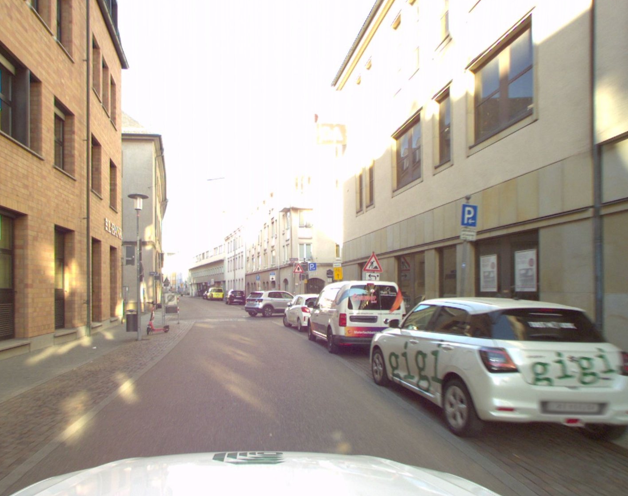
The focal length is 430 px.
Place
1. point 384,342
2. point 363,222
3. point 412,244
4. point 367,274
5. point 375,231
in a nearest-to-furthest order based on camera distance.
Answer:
1. point 384,342
2. point 412,244
3. point 367,274
4. point 375,231
5. point 363,222

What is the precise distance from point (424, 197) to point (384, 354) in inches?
325

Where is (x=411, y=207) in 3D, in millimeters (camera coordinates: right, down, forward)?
(3168, -1301, 15144)

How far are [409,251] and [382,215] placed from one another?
2.84 meters

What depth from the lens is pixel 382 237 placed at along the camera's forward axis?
17.6 m

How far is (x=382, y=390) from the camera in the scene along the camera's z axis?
6709mm

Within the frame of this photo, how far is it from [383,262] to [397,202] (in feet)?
8.09

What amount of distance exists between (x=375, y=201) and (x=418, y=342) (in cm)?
1259

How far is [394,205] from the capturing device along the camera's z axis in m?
16.6

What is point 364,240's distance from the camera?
780 inches

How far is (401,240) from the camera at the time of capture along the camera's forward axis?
15868 millimetres

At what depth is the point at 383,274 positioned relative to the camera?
17.4 m

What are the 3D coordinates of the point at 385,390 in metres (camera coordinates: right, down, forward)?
(1.10, 2.17, 6.73)

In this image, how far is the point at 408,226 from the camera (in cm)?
1529

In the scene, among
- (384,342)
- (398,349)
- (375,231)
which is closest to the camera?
(398,349)

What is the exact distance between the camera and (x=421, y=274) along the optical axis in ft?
56.3

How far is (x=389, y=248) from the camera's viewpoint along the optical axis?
668 inches

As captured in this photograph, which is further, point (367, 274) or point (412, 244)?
point (367, 274)

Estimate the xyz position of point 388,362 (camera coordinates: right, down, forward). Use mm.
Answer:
(1156, 1770, 6864)

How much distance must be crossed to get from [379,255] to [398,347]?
11255mm

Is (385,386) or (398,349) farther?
(385,386)

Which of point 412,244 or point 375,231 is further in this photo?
point 375,231

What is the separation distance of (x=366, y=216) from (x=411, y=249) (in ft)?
15.9
